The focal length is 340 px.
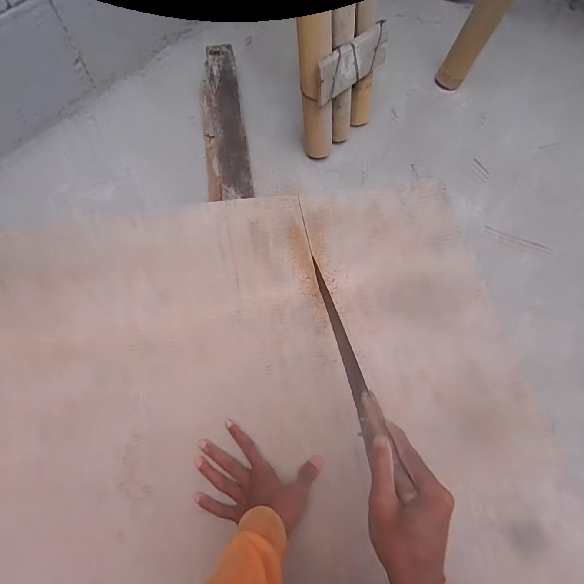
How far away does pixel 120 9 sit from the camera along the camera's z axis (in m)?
0.782

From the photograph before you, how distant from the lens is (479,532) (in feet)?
1.527

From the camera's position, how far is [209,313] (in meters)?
0.580

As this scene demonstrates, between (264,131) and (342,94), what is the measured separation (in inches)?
8.21

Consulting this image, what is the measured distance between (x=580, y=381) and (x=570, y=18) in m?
1.181

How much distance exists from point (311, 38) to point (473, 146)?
0.490 meters

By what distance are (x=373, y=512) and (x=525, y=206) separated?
2.480ft

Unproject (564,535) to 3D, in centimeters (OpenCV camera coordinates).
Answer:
(37.2, 33.3, 46.9)

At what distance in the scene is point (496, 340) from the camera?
580mm

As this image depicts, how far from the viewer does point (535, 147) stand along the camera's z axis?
2.821 feet

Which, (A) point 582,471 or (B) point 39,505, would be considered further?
(A) point 582,471

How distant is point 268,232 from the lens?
634 millimetres

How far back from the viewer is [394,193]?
67.7 cm

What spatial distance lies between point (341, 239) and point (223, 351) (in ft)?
0.953

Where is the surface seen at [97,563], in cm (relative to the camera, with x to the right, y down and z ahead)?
(-25.5, 35.6, 45.1)

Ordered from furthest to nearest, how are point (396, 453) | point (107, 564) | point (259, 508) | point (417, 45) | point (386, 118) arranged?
point (417, 45) → point (386, 118) → point (107, 564) → point (259, 508) → point (396, 453)

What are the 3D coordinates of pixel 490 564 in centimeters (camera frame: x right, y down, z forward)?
(26.2, 35.9, 45.2)

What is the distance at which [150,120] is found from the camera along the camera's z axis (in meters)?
0.826

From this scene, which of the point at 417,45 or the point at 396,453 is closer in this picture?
the point at 396,453

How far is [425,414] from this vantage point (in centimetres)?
52.2

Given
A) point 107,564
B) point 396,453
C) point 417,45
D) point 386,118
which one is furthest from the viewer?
point 417,45

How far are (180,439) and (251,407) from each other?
4.37 inches
